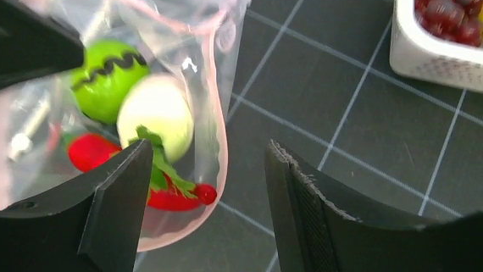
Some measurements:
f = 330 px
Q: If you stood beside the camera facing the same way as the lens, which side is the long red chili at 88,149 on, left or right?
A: left
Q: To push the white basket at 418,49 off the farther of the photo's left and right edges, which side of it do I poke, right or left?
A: right
